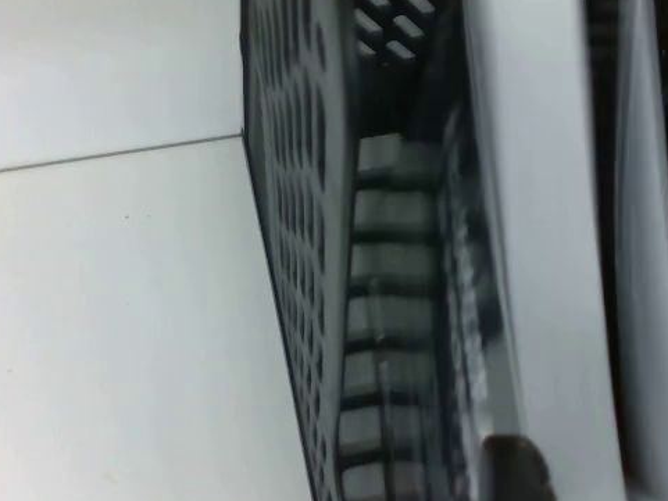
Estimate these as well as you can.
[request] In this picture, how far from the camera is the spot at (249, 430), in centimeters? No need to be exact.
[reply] 37 cm
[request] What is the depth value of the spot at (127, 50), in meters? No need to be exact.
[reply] 0.35 m
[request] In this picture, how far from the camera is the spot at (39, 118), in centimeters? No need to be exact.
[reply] 38 cm
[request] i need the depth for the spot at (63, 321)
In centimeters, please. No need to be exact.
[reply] 38 cm
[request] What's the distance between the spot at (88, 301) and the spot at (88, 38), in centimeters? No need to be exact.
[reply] 12 cm
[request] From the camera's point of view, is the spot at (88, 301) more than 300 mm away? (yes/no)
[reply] yes
